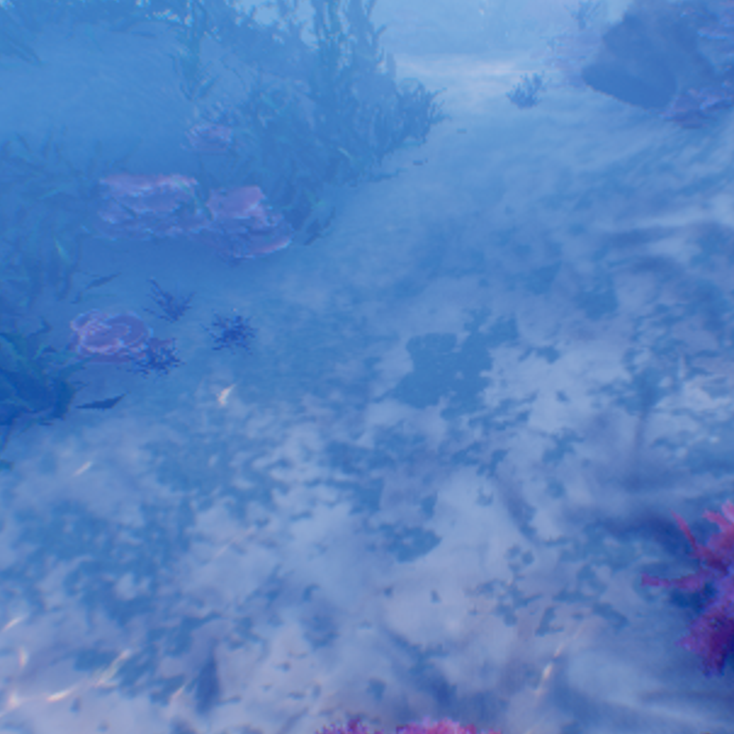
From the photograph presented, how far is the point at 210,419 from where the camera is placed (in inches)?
356

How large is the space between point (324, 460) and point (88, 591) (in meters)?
2.50

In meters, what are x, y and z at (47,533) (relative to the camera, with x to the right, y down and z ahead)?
(-3.10, 1.64, 8.37)

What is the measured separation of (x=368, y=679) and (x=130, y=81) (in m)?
9.29

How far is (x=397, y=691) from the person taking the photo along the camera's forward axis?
20.6 ft

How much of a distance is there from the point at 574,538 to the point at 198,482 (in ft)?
13.2

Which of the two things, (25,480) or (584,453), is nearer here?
(584,453)

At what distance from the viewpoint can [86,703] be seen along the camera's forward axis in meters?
7.15

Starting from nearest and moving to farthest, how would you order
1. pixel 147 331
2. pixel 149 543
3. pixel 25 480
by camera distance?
pixel 149 543, pixel 25 480, pixel 147 331

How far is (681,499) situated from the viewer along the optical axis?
6.48m

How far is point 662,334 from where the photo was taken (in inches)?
305

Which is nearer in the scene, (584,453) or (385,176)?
(584,453)

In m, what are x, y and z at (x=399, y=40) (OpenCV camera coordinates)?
(0.87, -7.81, 18.33)

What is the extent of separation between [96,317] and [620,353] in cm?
651

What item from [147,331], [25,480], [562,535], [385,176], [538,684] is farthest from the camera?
[385,176]

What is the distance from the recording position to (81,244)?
10797mm

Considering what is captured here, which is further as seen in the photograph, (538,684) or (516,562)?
(516,562)

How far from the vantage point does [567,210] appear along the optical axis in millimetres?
9680

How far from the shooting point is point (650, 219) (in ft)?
28.8

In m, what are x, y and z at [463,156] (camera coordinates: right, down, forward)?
(1.58, -3.35, 12.12)

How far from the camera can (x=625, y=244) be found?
8.76m

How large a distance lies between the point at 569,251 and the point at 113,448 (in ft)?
18.5

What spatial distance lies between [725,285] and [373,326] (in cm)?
413
